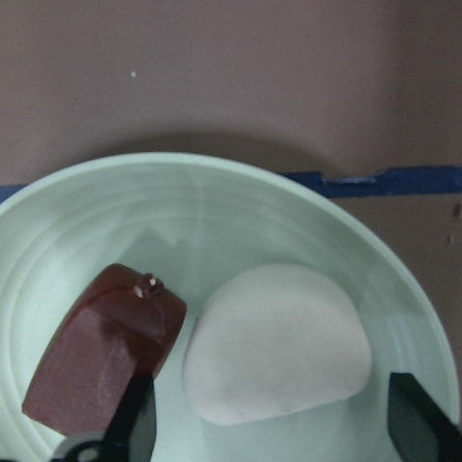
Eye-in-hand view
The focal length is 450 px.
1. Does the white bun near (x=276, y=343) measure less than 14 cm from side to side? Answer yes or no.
Yes.
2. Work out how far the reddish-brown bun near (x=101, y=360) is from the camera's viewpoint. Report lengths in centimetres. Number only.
14.4
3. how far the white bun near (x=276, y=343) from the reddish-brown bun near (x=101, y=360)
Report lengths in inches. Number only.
2.5
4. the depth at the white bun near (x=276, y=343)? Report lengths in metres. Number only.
0.166
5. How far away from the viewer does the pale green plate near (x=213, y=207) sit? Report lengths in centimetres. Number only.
16.0
